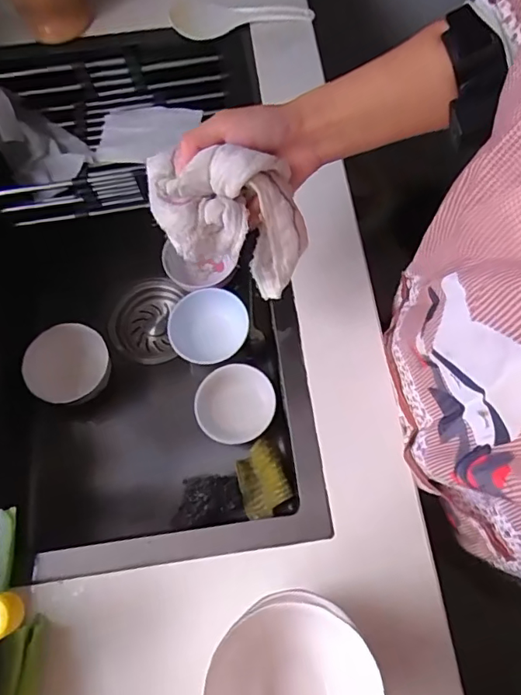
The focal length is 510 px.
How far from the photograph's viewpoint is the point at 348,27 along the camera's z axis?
109.0cm

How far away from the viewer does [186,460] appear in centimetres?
109.5

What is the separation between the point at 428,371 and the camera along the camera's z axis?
0.366 meters

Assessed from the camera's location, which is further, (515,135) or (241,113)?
(241,113)

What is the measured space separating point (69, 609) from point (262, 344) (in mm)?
402

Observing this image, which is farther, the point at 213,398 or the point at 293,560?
the point at 213,398

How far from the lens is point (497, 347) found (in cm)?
24.6

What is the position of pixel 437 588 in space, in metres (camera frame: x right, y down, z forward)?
(0.154, 0.209, 0.441)

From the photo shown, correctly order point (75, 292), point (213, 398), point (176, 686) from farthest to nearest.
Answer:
point (75, 292)
point (213, 398)
point (176, 686)

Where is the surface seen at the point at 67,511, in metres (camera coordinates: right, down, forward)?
(-0.352, 0.301, 0.972)

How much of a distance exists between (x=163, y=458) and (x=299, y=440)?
620 mm

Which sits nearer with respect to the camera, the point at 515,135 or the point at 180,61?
the point at 515,135

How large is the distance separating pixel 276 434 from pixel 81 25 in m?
0.652

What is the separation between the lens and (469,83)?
14.54 inches

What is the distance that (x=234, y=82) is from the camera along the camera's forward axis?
2.604ft

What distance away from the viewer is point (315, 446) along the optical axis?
0.514 metres

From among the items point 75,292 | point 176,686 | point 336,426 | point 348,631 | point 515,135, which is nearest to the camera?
point 515,135

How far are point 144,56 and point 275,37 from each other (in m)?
0.195

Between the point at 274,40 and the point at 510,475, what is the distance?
0.723 meters

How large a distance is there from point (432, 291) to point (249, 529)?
27.9 centimetres

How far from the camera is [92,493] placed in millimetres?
1000

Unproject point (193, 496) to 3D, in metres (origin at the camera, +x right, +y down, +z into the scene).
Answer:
(-0.081, 0.185, 0.648)

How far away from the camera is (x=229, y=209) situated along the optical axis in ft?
1.315
